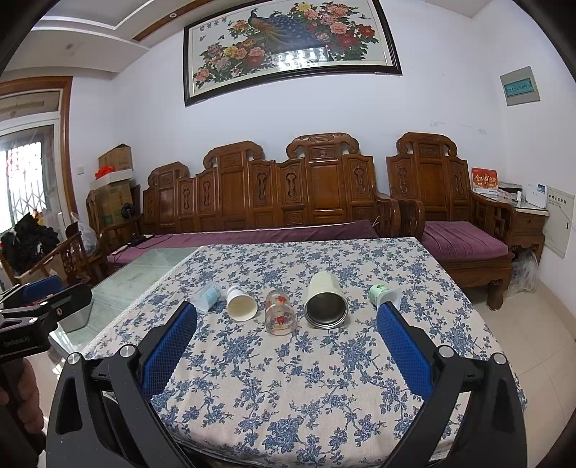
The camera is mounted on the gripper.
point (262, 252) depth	2.9 feet
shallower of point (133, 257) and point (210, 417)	point (210, 417)
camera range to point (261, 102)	4.8 feet
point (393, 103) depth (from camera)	4.1 feet
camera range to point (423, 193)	4.4 feet
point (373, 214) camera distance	4.7 feet
